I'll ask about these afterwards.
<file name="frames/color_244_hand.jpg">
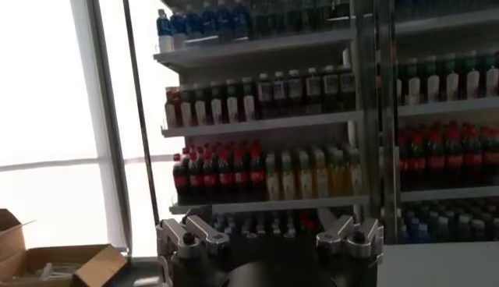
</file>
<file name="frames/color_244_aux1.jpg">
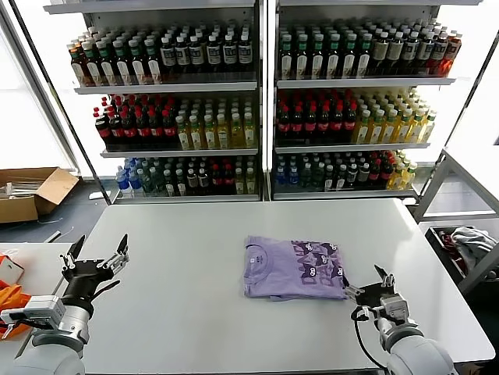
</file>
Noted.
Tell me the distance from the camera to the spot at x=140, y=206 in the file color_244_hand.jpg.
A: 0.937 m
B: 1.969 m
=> B
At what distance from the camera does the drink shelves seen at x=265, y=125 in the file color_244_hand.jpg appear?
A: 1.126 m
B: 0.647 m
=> A
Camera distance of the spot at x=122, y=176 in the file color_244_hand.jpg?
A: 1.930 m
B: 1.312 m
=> A
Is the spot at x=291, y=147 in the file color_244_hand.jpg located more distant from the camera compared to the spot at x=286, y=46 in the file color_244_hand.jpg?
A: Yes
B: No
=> A
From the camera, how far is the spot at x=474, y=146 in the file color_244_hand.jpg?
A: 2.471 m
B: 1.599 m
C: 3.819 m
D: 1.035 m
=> D
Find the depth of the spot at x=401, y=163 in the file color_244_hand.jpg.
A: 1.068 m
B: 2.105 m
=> A
